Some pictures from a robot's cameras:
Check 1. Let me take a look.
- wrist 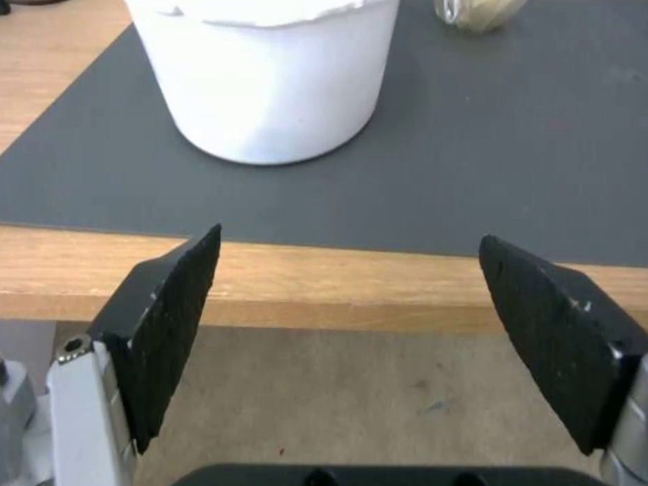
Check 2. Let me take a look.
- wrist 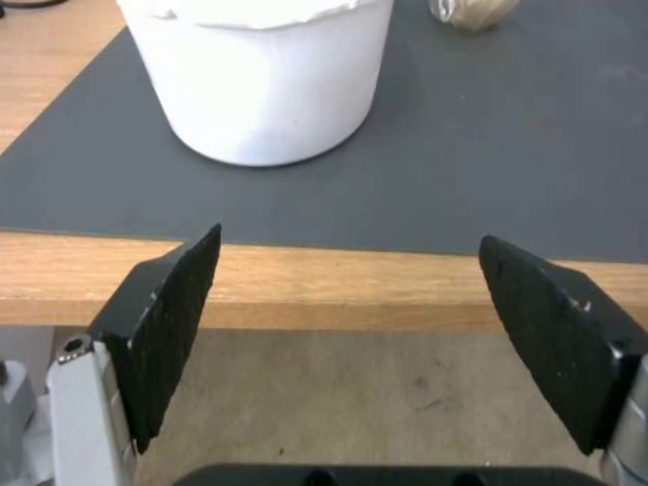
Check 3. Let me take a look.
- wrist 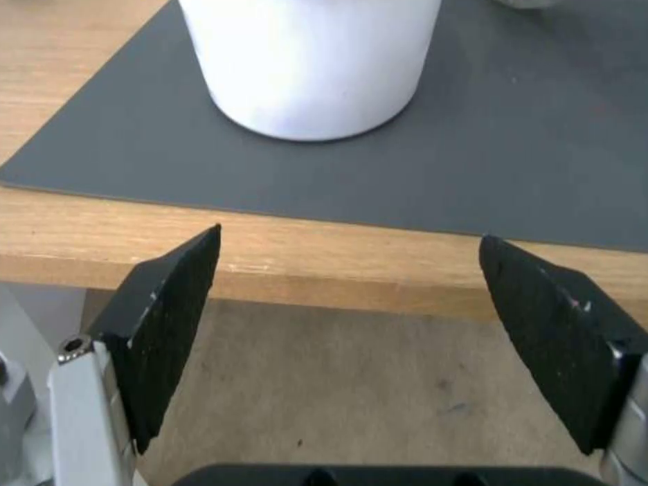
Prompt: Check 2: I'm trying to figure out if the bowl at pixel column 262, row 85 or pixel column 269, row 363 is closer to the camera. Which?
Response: bowl at pixel column 262, row 85

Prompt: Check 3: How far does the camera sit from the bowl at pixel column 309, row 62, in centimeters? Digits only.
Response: 20.7

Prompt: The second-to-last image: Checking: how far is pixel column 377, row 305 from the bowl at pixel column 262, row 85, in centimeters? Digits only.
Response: 12.6

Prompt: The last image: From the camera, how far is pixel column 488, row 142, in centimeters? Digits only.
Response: 26.7

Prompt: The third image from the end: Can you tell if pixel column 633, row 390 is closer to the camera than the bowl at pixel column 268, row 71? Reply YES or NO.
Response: YES

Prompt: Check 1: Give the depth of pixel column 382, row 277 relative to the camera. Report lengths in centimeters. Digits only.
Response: 21.0

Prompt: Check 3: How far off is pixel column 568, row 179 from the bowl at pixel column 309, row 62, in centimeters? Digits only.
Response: 19.7

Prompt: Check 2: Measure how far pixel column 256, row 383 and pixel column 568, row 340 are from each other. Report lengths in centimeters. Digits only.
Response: 97.5

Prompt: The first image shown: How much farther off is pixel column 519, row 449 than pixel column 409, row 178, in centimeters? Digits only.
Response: 60.1

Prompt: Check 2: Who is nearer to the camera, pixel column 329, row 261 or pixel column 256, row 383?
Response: pixel column 329, row 261

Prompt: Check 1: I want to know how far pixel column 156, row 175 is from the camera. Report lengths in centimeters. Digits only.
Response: 25.8

